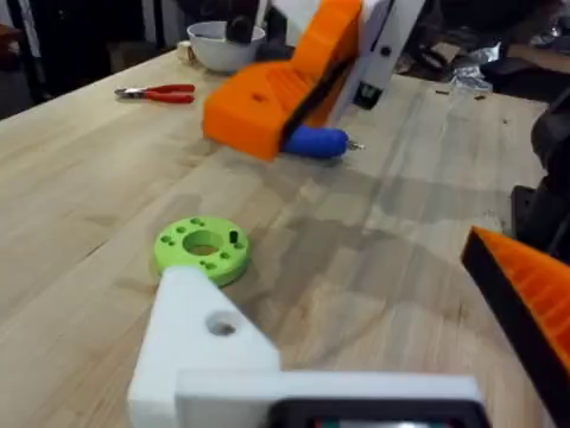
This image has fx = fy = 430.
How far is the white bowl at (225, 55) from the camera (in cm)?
78.6
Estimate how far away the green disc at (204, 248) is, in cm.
40.7
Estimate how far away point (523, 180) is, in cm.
58.0
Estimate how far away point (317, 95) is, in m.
0.236
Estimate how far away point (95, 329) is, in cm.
34.0
